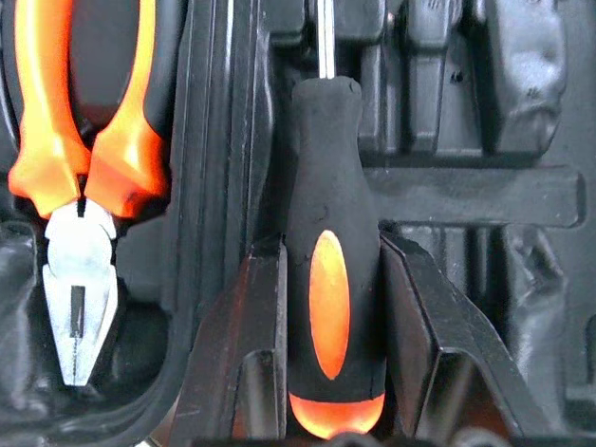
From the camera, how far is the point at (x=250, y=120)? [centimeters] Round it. 10 cm.
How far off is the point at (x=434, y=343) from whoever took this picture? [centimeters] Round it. 6 cm.
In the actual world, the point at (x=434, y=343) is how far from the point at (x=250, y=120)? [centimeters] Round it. 7 cm.
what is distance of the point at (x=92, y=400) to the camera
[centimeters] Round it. 10 cm.
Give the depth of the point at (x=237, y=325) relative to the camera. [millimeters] 60 mm.
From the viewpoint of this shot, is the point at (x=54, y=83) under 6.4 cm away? No.
